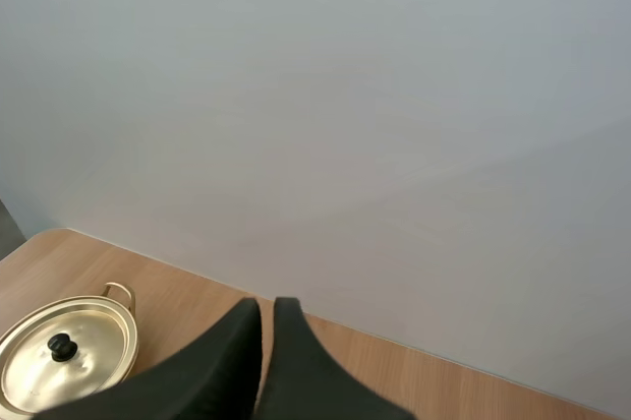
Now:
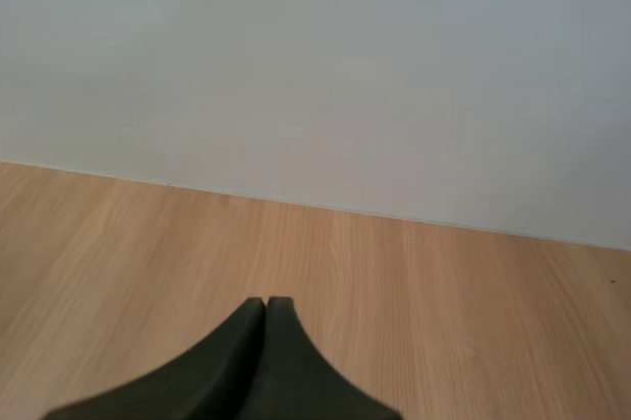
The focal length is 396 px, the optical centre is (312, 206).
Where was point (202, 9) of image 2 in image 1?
[331, 219]
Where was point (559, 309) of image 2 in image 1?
out of view
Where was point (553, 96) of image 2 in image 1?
[593, 316]
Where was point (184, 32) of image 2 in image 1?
[317, 227]
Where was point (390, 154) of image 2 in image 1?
[456, 322]
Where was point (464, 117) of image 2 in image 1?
[518, 313]
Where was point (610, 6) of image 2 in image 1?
out of view
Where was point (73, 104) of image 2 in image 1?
[233, 246]
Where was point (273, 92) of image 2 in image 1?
[372, 269]
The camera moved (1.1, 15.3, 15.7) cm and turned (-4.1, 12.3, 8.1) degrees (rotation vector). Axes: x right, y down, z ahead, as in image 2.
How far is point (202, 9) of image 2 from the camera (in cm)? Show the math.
Same point in image 1: (331, 219)
Lens distortion: small
Corrected for the turn = (331, 219) rotated by (4.1, -12.3, -8.1) degrees = (245, 194)
Parallax in y = 194 - 9 = 185 px
Pixels from centre = 194 - 206 = -12 px
Depth = (focal length * move down - pixels from centre * move ahead) / parallax = (396 * 15.3 - (-12) * 15.7) / 185 = (6058.8 - (-188.4)) / 185 = 6247.2 / 185 = 33.8 cm
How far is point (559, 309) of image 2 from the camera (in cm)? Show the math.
Same point in image 1: out of view, so can't triangulate
Estimated depth ≈ 40.6 cm
